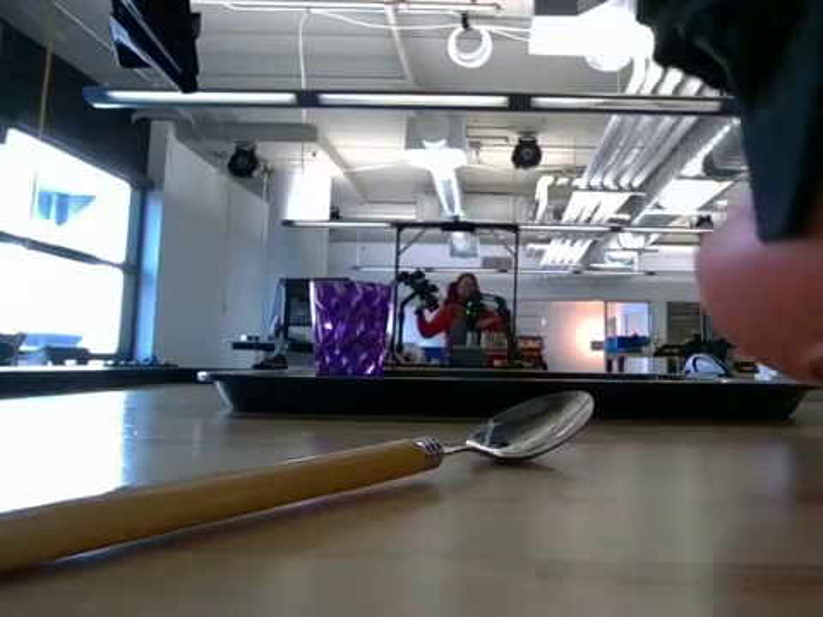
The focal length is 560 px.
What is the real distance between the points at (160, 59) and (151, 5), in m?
0.038
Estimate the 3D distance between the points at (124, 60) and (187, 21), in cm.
11.5
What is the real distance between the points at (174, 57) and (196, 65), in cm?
1.4
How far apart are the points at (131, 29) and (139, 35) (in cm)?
0.6
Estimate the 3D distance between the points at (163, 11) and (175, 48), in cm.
2.5
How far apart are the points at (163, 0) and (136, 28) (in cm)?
4.2
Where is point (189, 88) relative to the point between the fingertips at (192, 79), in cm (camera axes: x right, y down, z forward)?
-0.6, 0.3, 0.7
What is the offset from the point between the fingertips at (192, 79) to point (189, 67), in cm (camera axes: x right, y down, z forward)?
0.4, -0.3, -1.2
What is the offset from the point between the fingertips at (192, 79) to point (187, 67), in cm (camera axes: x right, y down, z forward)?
0.3, -0.3, -1.3
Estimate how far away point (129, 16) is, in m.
0.402
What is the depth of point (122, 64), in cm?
45.6
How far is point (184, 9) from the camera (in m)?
0.381
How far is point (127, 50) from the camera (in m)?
0.463
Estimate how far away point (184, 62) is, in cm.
38.2
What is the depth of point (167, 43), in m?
0.376
